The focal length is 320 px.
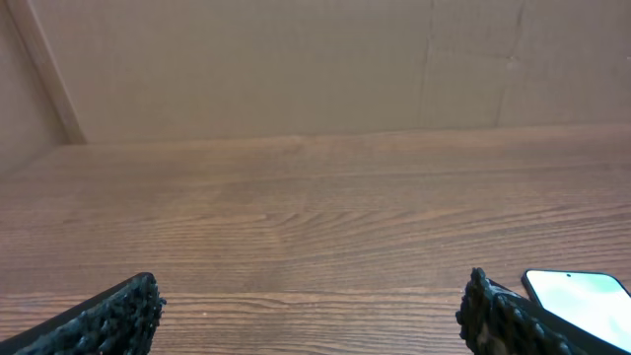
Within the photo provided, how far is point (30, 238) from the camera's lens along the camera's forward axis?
400 mm

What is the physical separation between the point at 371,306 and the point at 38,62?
0.70 metres

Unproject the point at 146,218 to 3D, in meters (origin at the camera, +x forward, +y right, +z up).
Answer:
(0.418, -0.223, -0.053)

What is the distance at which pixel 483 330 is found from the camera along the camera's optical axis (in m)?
0.09

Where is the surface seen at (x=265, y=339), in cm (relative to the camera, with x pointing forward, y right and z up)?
(26.2, -4.2, -13.3)

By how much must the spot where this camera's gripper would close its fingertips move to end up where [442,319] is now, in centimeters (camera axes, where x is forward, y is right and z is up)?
(17.2, 10.6, -8.4)

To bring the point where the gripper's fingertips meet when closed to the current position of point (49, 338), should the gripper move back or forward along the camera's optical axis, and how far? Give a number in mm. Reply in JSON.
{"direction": "back", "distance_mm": 37}

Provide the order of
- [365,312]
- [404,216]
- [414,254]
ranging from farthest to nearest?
[404,216], [414,254], [365,312]

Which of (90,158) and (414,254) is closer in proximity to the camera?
(414,254)

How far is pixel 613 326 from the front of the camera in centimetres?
24.3

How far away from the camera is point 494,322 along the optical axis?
0.08 m

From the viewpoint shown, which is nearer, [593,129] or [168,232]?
[168,232]

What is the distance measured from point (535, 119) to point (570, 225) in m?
0.32

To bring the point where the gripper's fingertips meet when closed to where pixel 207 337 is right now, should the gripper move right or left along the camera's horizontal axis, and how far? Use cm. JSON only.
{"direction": "left", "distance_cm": 9.0}

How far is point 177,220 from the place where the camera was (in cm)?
41.1

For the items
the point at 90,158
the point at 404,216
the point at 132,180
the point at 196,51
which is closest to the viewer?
the point at 404,216

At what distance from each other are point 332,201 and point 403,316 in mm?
182

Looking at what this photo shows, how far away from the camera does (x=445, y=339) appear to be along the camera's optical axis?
0.824 feet

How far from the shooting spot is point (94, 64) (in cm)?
57.0

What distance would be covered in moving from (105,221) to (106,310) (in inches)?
16.34

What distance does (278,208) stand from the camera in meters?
0.42

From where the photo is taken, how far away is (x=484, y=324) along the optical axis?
0.09 m

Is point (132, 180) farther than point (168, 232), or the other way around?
point (132, 180)

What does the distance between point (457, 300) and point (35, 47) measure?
0.76 m

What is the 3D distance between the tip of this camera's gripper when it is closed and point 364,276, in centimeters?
22.9

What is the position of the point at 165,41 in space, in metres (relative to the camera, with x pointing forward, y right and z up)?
(0.547, -0.261, 0.235)

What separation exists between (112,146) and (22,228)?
25.7 centimetres
